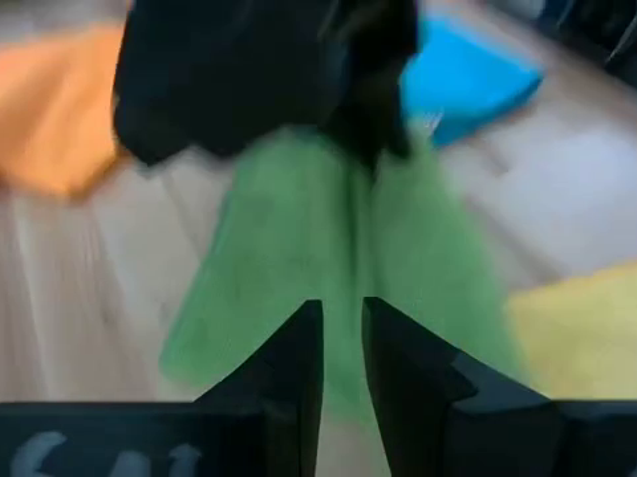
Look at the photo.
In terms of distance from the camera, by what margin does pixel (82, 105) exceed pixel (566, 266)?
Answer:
75 millimetres
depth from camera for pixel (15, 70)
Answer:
315 millimetres
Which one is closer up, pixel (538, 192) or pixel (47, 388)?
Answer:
pixel (47, 388)
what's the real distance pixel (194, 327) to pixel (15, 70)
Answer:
268 millimetres
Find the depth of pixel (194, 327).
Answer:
201 millimetres
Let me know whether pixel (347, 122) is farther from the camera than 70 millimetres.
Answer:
yes
